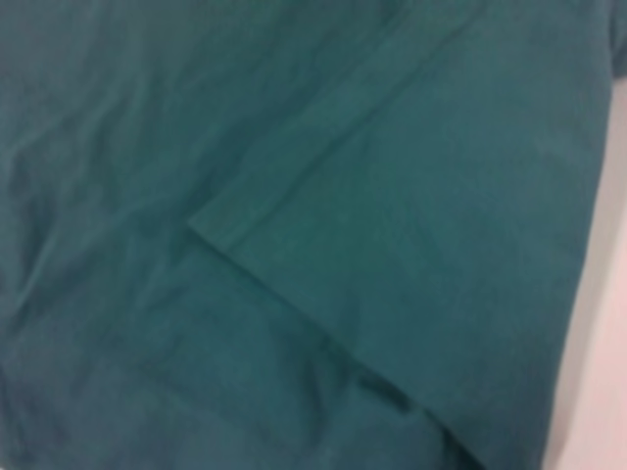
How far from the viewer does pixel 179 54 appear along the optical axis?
0.262m

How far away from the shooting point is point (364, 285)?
0.723 feet

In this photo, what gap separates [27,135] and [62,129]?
1.4cm

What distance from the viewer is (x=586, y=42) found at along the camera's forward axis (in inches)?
9.82

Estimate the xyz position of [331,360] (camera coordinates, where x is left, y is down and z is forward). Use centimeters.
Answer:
(-0.4, 4.4, 21.2)

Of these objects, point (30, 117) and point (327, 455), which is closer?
point (327, 455)

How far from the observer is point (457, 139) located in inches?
9.42

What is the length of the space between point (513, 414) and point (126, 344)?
13.8 cm

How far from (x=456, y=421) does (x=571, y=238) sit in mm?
81

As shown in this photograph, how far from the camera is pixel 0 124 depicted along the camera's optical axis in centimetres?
25.3

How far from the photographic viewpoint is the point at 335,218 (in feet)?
0.756

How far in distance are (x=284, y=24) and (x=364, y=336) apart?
0.143 m

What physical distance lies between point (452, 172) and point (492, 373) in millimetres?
78

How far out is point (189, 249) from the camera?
229mm

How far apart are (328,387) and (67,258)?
0.367 ft

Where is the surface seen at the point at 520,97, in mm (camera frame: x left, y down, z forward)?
(-82, -57, 244)

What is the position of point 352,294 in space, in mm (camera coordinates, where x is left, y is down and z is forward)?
(-12, 21, 219)

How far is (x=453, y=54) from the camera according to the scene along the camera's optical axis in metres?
0.254

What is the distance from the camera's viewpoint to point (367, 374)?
0.209 metres
